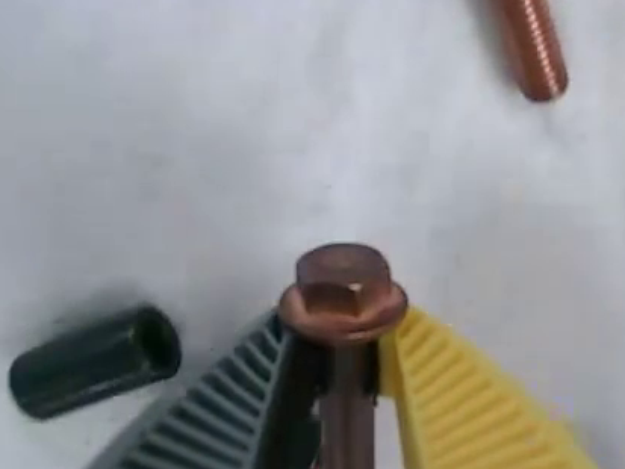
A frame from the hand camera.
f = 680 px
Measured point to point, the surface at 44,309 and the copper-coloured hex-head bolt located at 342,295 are 9.4 cm apart.
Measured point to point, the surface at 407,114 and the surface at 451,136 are 1.1 cm apart.
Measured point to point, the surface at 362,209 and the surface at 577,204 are 5.0 cm apart.
